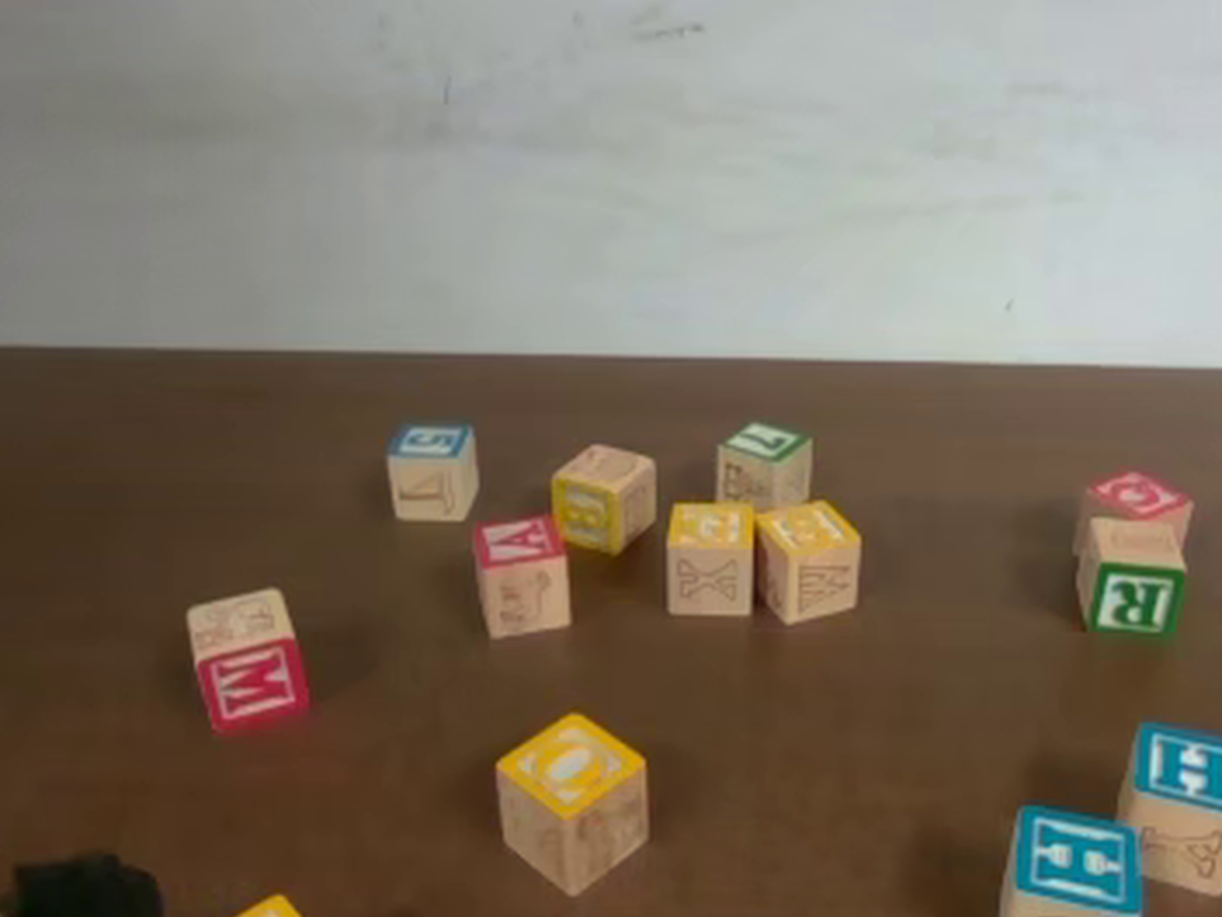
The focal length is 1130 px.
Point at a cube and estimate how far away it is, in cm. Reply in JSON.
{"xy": [1070, 908], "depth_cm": 26.9}
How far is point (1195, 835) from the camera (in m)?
0.300
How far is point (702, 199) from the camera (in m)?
0.584
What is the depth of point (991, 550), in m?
0.459
